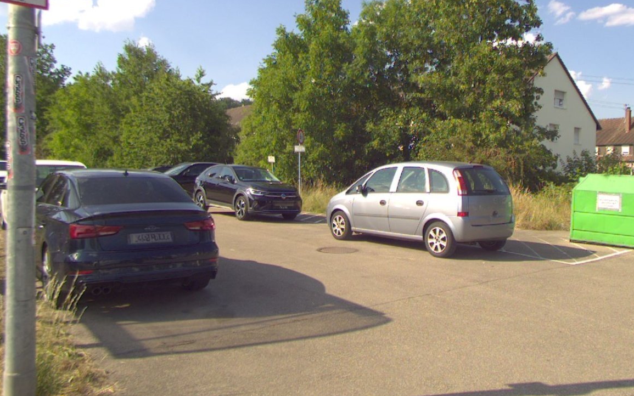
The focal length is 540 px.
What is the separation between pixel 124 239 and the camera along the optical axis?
5473 mm

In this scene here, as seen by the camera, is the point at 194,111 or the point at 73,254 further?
the point at 194,111

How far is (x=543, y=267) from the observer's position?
8319 mm

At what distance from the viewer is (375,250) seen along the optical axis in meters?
9.58

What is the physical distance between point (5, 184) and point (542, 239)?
1059 centimetres

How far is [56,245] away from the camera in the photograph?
5.70m

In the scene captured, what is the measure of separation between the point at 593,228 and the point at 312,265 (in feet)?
22.0

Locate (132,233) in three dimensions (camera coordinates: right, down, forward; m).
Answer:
(-1.83, 0.34, 5.51)

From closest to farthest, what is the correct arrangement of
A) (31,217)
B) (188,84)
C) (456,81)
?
(31,217) < (456,81) < (188,84)

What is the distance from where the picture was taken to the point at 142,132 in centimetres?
4387

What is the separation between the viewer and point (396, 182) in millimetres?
10010

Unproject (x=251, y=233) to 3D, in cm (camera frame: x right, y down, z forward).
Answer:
(-140, 73, 1166)

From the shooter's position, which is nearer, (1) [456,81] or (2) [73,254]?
(2) [73,254]

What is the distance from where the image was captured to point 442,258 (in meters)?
8.89

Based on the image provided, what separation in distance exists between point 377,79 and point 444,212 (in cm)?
2193

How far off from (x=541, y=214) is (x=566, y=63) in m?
32.1

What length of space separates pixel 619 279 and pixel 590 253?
237cm

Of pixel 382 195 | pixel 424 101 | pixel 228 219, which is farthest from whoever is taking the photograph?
pixel 424 101

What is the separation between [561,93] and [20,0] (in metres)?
45.3

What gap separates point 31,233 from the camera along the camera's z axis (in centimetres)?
314

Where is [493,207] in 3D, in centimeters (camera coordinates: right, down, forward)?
(296, 16, 908)

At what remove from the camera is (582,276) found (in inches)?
302

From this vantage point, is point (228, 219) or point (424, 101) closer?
point (228, 219)
